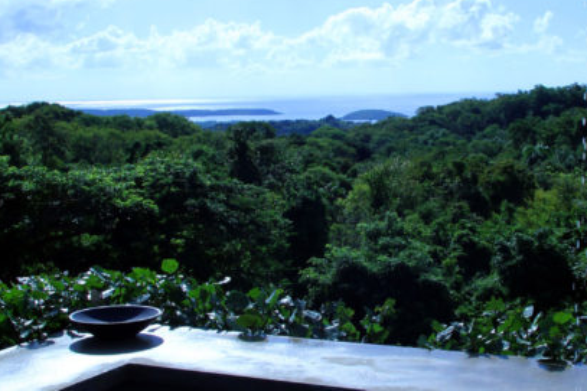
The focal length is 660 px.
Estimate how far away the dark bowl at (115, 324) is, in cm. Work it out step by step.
Endpoints: (68, 319), (161, 315)
True size ~ 41.7 cm
Size in the image = sqrt((161 - 68)**2 + (319 - 315)**2) = 93 px
Depth = focal length * true size / size in the image = 660 * 41.7 / 93 = 295.9 cm
